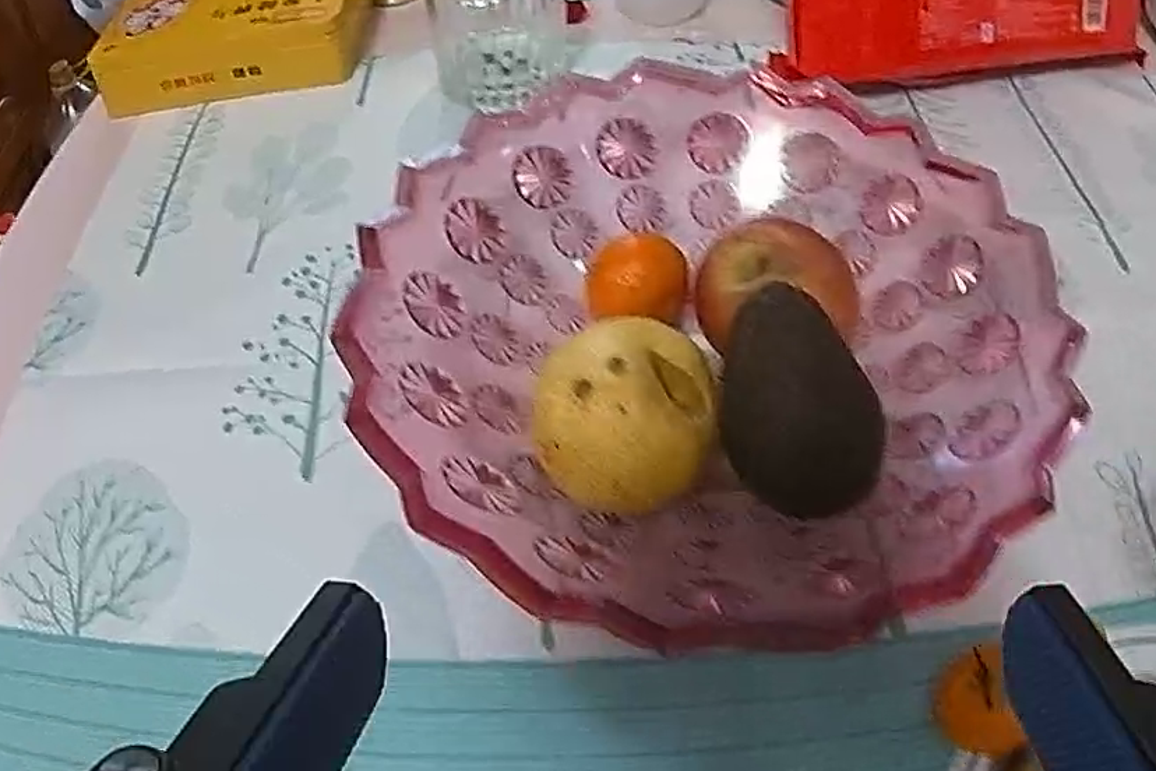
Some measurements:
**Is the dark avocado under 20 millimetres wide?
(A) No
(B) Yes**
A

**camera frame: the location of the tangerine at (637, 278) relative to the dark avocado at (800, 409), as left/right, up/down, forward/back distances?
(A) right 57 millimetres, then down 49 millimetres, then forward 62 millimetres
(B) left 57 millimetres, then up 49 millimetres, then forward 62 millimetres
(C) left 57 millimetres, then down 49 millimetres, then forward 62 millimetres
(D) right 57 millimetres, then up 49 millimetres, then forward 62 millimetres**
B

**Up or down: where is the red apple in the image relative to the dark avocado?
(A) down
(B) up**
B

**Horizontally speaking, does the red apple need to move left or right to be in the middle of the image?
(A) left
(B) right**
A

